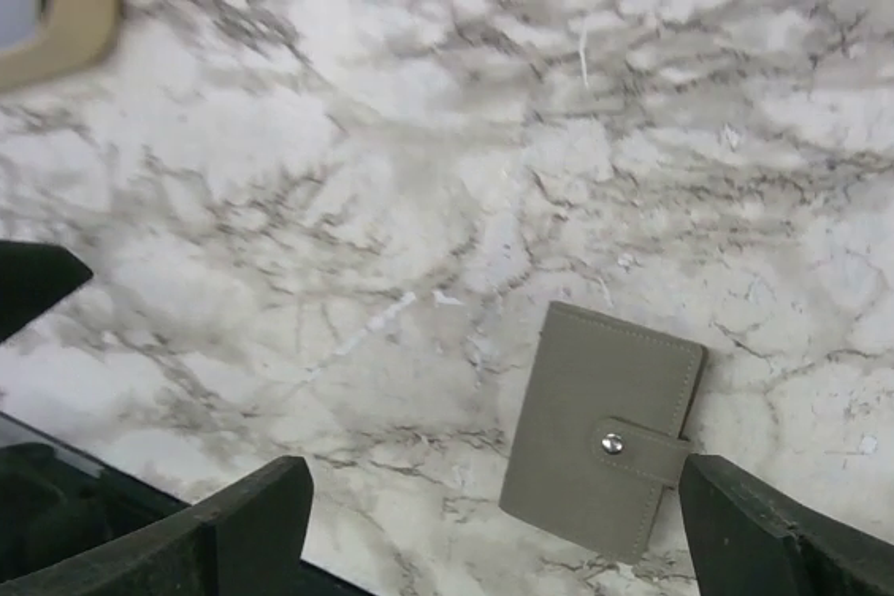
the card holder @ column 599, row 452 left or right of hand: Right.
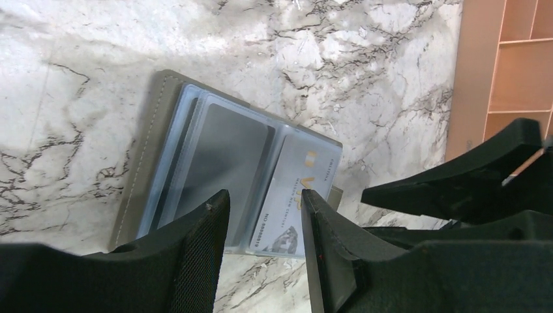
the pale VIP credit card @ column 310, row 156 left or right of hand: Right.
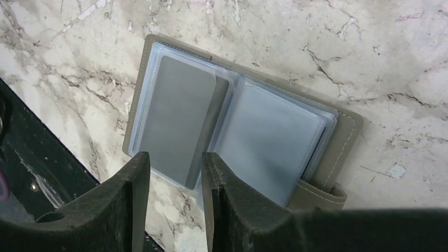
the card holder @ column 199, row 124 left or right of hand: Right.
